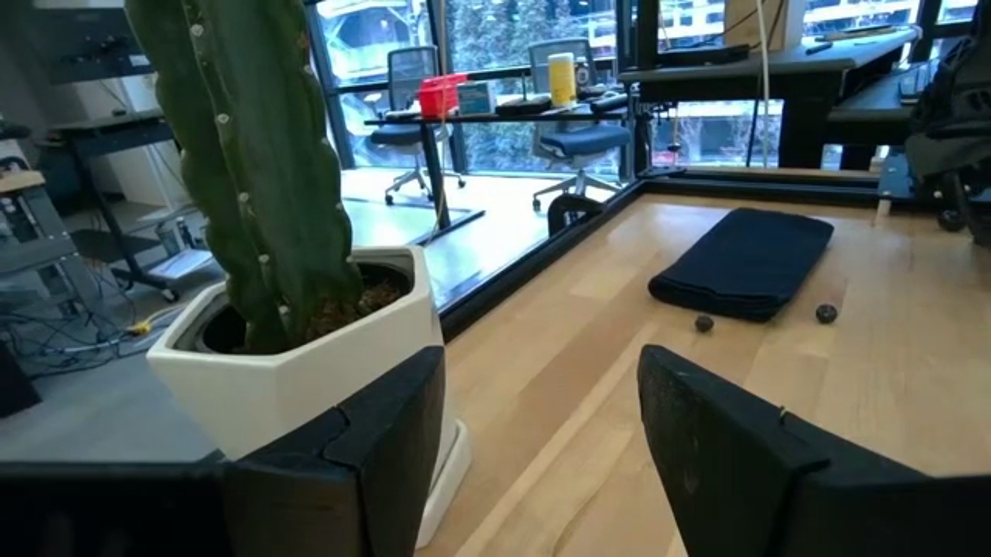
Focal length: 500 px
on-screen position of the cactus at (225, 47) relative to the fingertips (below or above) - above
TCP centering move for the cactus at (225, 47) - left 11.7 centimeters, then up 7.6 centimeters
